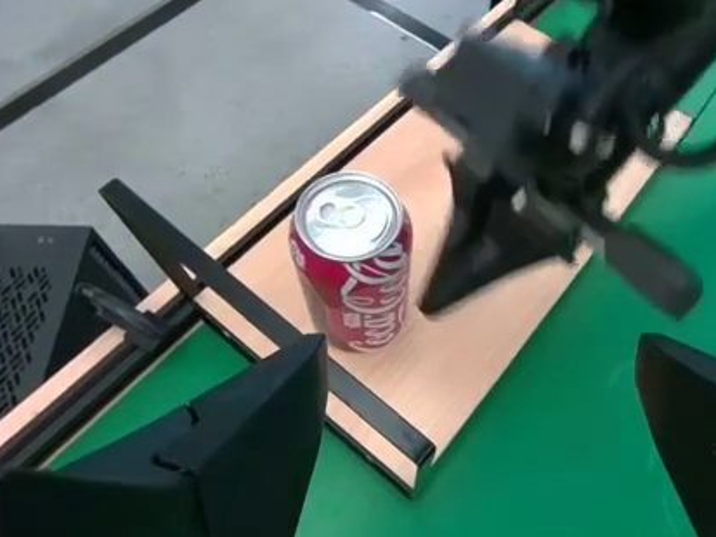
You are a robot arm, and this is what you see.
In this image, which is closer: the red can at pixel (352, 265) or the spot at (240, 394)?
That's the spot at (240, 394).
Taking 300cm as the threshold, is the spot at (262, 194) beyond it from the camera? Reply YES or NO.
NO
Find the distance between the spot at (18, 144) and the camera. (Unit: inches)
Roughly 64.4in.
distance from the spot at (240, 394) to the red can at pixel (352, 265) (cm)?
About 21.4cm, straight-line.
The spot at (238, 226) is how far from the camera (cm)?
The depth is 51.0cm.
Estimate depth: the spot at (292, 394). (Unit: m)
Close to 0.087m.
